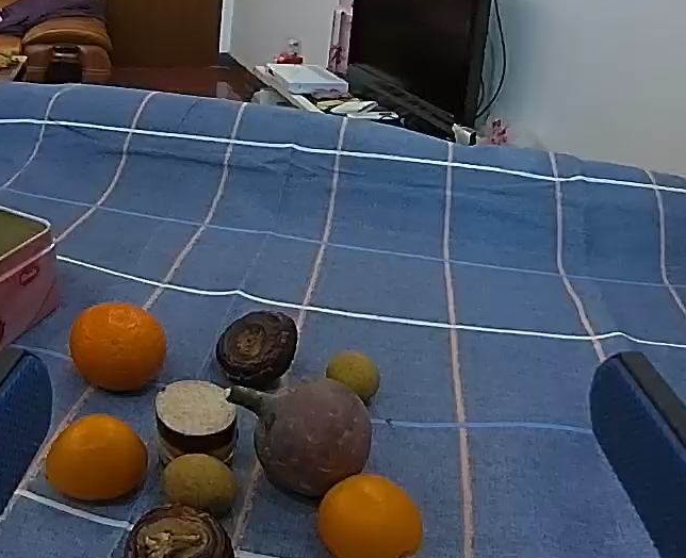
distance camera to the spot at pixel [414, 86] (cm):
192.5
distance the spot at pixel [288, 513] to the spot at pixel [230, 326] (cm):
11.0
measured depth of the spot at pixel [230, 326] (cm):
32.9
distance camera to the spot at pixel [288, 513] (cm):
25.3
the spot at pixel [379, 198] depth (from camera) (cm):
50.3
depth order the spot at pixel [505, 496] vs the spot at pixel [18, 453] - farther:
spot at pixel [505, 496]
